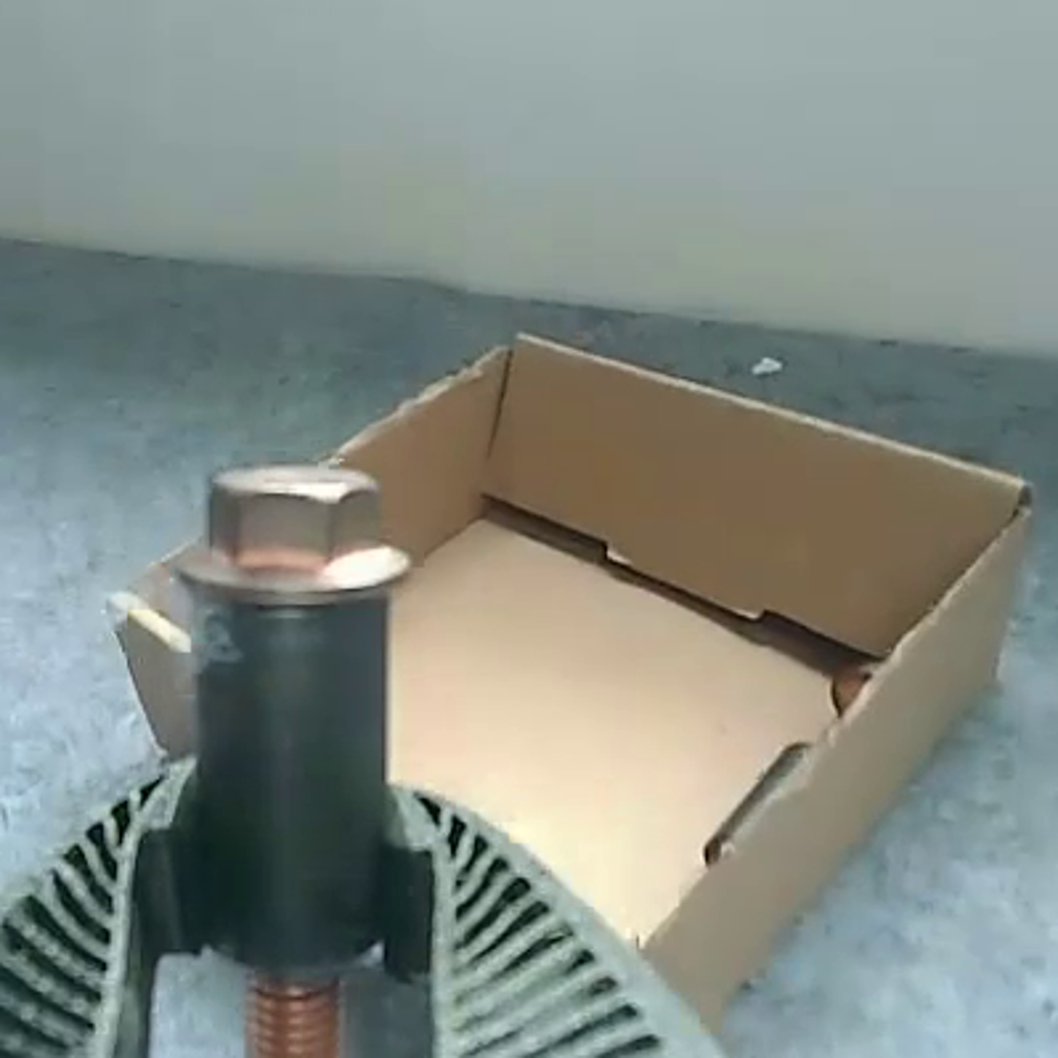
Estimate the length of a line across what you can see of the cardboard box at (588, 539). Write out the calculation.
Real span ~ 16.3 cm
Opposite edges: (409, 403), (905, 781)
Span in the image = sqrt((905 - 409)**2 + (781 - 403)**2) = 624 px
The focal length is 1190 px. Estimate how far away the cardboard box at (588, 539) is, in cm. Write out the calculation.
Distance from the camera = focal length * real span / span in the image = 1190 * 16.3 / 624 = 31.1 cm
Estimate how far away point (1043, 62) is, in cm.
36.3
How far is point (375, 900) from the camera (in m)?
0.117
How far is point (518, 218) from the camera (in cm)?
48.9
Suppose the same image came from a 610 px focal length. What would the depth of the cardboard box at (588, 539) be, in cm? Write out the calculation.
Distance from the camera = focal length * real span / span in the image = 610 * 16.3 / 624 = 15.9 cm
